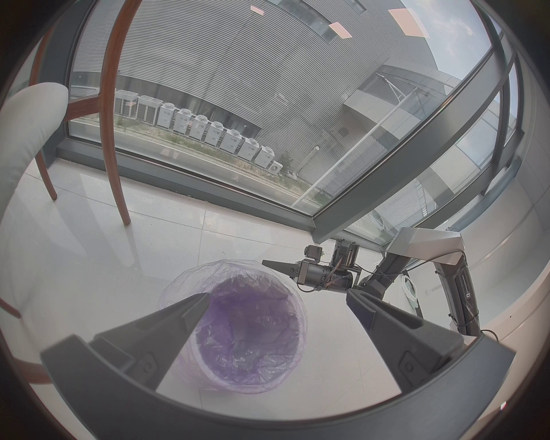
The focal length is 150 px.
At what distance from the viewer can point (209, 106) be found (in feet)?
1.246

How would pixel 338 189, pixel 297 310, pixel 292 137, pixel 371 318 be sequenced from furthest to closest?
1. pixel 338 189
2. pixel 292 137
3. pixel 297 310
4. pixel 371 318

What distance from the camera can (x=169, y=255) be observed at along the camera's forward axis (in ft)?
1.282

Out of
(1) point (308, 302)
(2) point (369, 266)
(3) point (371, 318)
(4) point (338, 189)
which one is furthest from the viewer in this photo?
(2) point (369, 266)

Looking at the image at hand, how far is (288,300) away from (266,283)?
62 mm

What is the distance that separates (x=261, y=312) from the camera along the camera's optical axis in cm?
32.1

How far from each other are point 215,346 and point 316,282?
23.7 centimetres

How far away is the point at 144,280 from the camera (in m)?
0.309

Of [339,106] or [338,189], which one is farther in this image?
[338,189]

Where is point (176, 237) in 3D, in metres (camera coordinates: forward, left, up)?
(0.436, 0.330, -0.057)

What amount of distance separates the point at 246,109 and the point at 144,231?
51.4 centimetres

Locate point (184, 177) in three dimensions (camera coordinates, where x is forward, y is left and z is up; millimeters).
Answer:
(520, 360, 169)

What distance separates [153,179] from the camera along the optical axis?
0.445 metres

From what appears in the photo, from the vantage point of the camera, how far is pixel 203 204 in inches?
22.41

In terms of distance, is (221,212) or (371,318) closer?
(371,318)

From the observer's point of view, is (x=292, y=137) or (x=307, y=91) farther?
(x=292, y=137)

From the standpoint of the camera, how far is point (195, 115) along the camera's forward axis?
39.3cm

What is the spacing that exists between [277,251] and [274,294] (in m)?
0.369

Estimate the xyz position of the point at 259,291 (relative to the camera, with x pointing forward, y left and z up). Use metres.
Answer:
(0.302, 0.033, -0.154)

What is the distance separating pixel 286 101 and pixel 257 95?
0.096 m

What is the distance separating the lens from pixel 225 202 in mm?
612

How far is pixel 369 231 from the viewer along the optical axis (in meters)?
1.256

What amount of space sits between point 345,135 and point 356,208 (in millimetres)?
360
